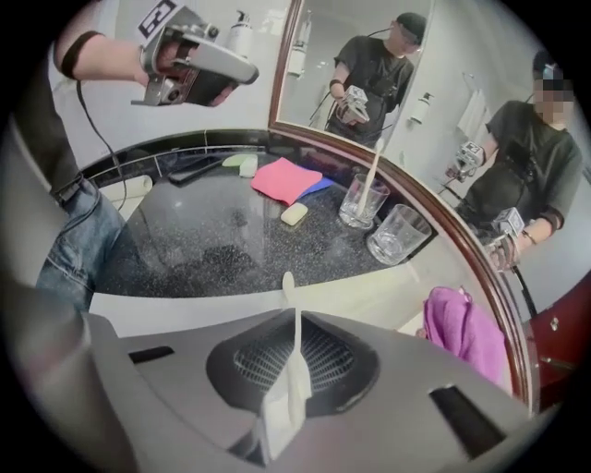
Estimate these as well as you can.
depth of the spot at x=312, y=212
Roughly is fine. 297 mm
Estimate how far from the lens the spot at x=211, y=307 is. Roughly is fine. 145 mm
Would you say the spot at x=369, y=313 is behind the spot at x=288, y=127, depth-wise, from the camera's view? Reply YES or NO. NO
Please tell me the depth of the spot at x=408, y=175 as seen from the camera. Roughly is fine. 234 mm
